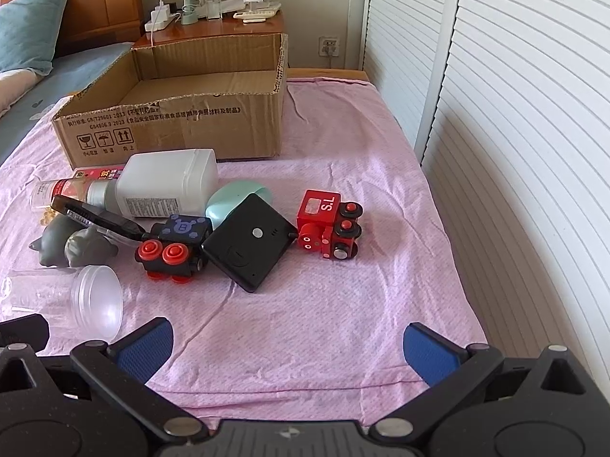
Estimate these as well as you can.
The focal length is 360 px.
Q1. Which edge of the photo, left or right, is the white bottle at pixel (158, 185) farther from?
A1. Right

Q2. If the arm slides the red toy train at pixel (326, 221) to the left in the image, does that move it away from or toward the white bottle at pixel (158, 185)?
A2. Toward

